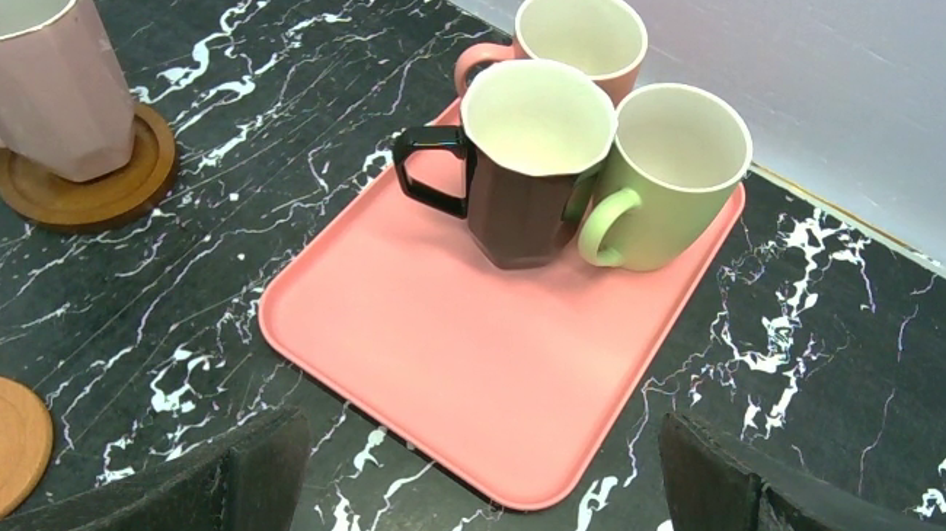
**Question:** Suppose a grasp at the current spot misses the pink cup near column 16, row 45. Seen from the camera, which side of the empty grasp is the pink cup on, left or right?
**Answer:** left

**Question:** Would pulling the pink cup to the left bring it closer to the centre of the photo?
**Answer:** no

